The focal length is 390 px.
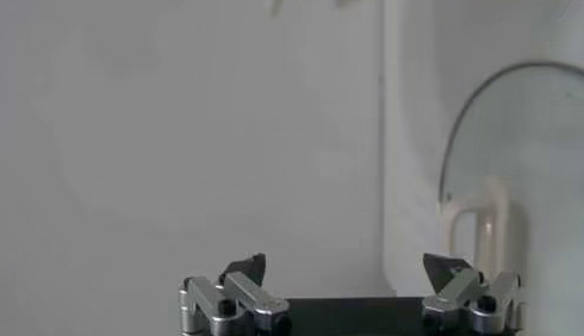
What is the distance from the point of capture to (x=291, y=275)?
0.699 m

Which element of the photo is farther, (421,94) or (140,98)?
(140,98)

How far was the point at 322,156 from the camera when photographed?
2.163 ft

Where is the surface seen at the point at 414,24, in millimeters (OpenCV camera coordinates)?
(162, -190, 506)

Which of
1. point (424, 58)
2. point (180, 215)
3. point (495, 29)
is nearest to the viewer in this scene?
point (495, 29)

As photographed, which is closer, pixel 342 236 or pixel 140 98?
pixel 140 98

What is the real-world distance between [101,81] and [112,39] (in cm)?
6.5

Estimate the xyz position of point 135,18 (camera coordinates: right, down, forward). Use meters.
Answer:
(-0.233, -0.223, 0.604)

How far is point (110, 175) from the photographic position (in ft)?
2.122

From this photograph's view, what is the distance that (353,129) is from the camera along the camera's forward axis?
25.72 inches

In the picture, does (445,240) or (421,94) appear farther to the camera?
(421,94)

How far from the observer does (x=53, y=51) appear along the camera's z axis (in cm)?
60.6

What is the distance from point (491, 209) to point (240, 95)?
0.421m

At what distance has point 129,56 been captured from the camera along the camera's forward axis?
614 millimetres

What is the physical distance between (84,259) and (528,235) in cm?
65.6

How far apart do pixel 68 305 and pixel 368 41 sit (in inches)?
26.23

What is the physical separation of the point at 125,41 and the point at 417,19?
0.427 m

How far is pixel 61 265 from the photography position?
670 mm

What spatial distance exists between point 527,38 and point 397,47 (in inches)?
11.67

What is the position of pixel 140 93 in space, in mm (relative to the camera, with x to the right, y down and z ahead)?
(-233, -115, 625)

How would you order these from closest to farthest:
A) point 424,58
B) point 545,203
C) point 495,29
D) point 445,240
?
point 545,203
point 495,29
point 445,240
point 424,58

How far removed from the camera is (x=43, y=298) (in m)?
0.680

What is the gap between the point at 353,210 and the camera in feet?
2.233
